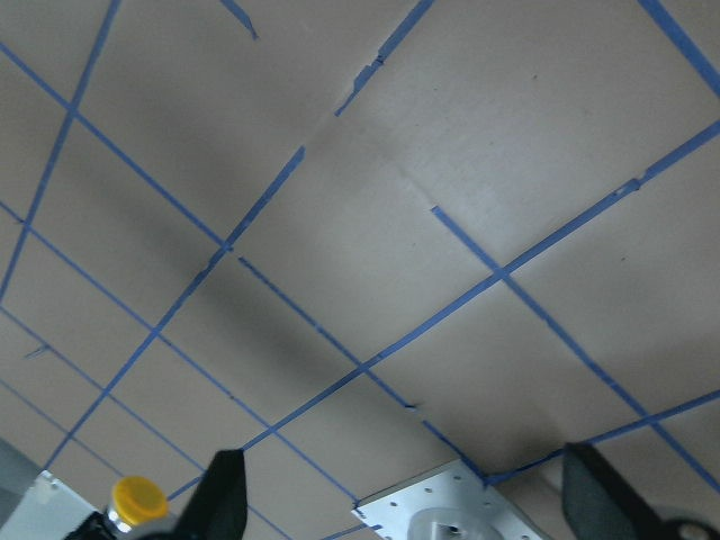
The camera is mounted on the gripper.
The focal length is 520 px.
On the wrist cam picture, the yellow cap at <137, 495> is away from where the fingers aim, vertically, by 17.2 cm down.
For alignment with the yellow cap at <137, 495>, the direction of travel is left.
